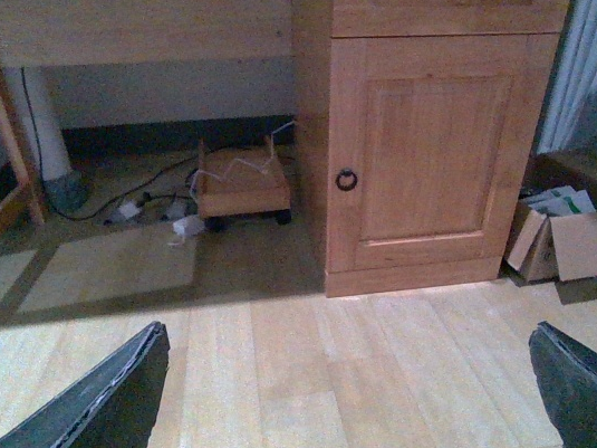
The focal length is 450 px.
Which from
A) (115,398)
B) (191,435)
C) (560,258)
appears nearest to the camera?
(115,398)

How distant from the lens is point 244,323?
908 millimetres

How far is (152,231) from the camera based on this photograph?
1.230 m

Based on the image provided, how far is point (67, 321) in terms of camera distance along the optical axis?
92.7cm

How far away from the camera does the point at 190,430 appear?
698mm

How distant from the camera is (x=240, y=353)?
83.6 cm

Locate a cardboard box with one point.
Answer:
(588,241)

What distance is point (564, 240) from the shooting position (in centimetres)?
88.0

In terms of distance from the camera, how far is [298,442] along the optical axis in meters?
0.672

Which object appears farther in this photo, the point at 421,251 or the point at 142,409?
the point at 421,251

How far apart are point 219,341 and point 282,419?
22.2cm

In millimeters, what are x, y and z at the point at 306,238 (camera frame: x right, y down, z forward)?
(21, 39, 1178)

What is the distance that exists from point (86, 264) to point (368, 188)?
28.48 inches

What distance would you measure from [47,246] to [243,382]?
738 millimetres

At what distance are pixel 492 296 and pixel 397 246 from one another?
240 millimetres

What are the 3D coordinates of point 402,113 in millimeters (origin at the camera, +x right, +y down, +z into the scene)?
(193, -205, 828)

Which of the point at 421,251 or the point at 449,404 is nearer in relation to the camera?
the point at 449,404

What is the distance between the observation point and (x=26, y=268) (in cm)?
109.9

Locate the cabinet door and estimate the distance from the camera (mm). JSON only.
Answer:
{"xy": [432, 144], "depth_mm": 861}
